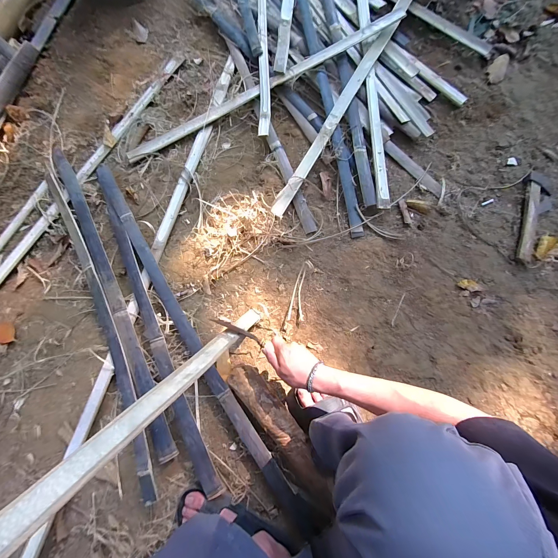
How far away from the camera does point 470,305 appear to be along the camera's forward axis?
667 millimetres

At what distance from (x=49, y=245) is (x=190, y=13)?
2.873ft

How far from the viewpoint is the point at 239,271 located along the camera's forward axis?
66.9cm

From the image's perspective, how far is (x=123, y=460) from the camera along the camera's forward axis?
58.4 centimetres

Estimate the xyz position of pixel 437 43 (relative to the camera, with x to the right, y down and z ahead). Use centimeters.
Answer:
(51.7, -76.7, 84.8)

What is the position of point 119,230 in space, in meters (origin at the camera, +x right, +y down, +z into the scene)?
(-0.418, -0.127, 0.683)

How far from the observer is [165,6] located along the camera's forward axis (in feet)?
2.869

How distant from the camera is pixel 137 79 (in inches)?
32.27

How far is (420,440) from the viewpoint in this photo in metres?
0.207

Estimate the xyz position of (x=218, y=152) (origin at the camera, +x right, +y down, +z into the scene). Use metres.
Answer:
(-0.174, -0.364, 0.750)

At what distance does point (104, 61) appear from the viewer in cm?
83.7

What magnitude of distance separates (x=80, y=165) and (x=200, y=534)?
0.950 m

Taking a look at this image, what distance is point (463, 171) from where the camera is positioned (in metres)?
0.747

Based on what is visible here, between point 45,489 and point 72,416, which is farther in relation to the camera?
point 72,416

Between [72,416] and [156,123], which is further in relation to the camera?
[156,123]

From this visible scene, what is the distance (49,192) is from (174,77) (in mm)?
508

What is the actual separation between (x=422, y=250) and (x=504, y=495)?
0.604 meters

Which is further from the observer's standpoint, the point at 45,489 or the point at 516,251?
the point at 516,251

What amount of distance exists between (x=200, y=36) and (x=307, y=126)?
493 mm

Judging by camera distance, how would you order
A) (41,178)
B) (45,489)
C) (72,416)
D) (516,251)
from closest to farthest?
(45,489), (72,416), (516,251), (41,178)

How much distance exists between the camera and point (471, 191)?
0.736 m

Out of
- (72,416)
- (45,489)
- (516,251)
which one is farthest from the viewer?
(516,251)

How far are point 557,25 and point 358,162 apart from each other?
894 mm
